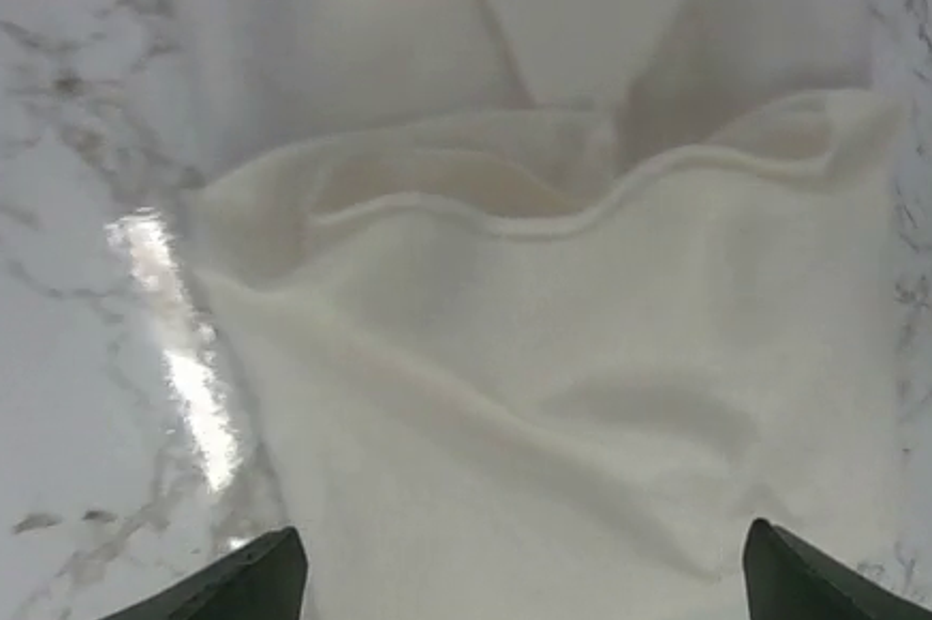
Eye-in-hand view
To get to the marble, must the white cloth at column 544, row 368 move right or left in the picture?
Left
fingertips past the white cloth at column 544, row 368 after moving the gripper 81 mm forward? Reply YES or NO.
NO
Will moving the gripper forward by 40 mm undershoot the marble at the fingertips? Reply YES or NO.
YES
